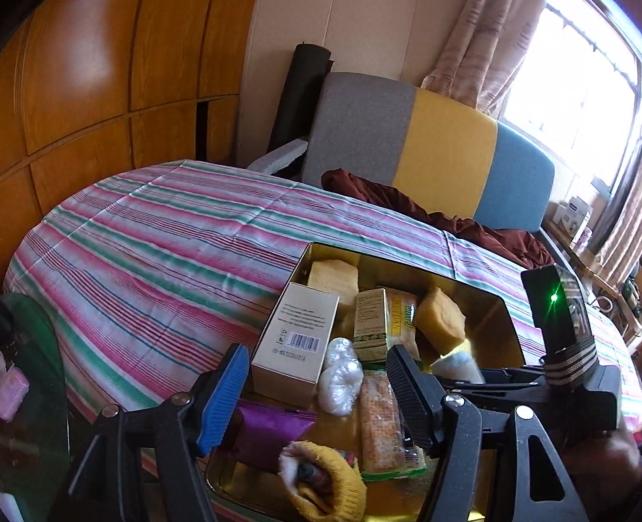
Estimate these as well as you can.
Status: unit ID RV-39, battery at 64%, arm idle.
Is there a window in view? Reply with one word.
Yes

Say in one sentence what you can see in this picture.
A shiny gold tray holding boxes, packets and other small items sits on a striped cloth, with gripper parts in the foreground.

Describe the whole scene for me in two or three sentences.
A gold tray full of assorted items, including a white box, a purple packet and a yellow knitted item, rests on a surface covered with a striped cloth. Black gripper parts with blue pads reach in from the bottom. Behind are a wooden panelled wall, a padded seat back in grey, yellow and blue, and a bright curtained window.

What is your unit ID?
My unit ID is RV-39.

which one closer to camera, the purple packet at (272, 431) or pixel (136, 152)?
The purple packet at (272, 431).

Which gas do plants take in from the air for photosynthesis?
Carbon dioxide

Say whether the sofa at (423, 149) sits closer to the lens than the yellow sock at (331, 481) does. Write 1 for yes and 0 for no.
0

